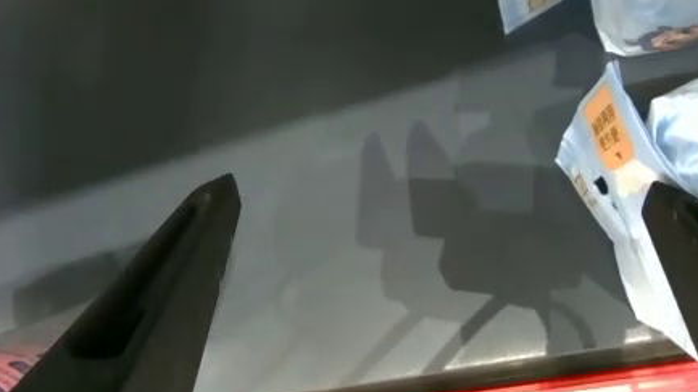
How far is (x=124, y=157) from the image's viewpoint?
31.2cm

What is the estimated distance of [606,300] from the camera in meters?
0.200

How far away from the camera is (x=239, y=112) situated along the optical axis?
0.936ft

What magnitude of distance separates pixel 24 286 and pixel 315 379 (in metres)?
0.192

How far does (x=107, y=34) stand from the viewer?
0.333m

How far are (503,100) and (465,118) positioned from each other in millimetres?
19

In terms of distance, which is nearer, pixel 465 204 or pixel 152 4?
pixel 465 204

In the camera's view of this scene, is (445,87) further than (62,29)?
No

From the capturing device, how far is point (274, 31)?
284 mm

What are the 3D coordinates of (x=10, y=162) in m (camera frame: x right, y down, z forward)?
(-0.205, -0.020, 0.348)

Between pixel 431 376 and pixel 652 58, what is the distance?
0.528 ft

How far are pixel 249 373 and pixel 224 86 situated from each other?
14.8 centimetres

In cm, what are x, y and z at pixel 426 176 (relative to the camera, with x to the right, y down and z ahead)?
(3.6, -0.8, 24.0)

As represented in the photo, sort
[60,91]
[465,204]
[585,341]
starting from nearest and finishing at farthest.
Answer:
1. [585,341]
2. [465,204]
3. [60,91]

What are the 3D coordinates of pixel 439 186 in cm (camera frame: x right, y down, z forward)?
(4.1, -0.4, 23.7)

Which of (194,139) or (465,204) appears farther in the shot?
(194,139)

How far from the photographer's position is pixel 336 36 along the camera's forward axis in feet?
0.884

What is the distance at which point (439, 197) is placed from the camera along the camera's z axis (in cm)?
23.6

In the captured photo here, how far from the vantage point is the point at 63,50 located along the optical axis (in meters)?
0.347

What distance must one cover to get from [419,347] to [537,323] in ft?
0.169

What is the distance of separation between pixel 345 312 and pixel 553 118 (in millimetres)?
126

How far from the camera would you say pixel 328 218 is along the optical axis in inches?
10.02

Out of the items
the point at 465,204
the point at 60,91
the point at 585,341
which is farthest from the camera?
the point at 60,91
